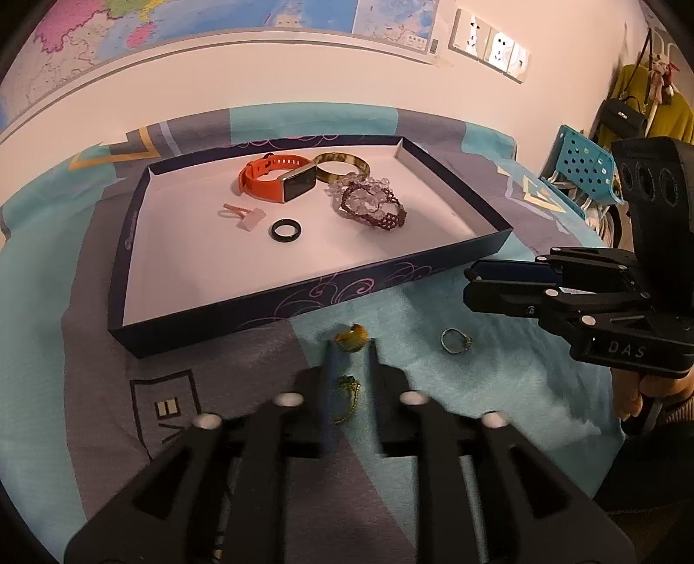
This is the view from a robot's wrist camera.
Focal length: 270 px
### How far is the spot at (187, 215) from where the picture was taken? I need it in cm. Leave out the unit.
19

### How far is the spot at (206, 395) from where the picture was taken? I need it in cm. Leave out the unit.
11

### How far is the spot at (561, 342) from where the picture was taken? I need it in cm. Leave out the unit.
17

### How far is the spot at (338, 180) from where the picture was taken? I need it in cm. Leave out the unit.
24

### How far is the spot at (234, 317) from where the picture was taken? I need it in cm. Leave out the unit.
13

### How far is the spot at (138, 194) from where the picture was taken? I need it in cm. Leave out the unit.
16

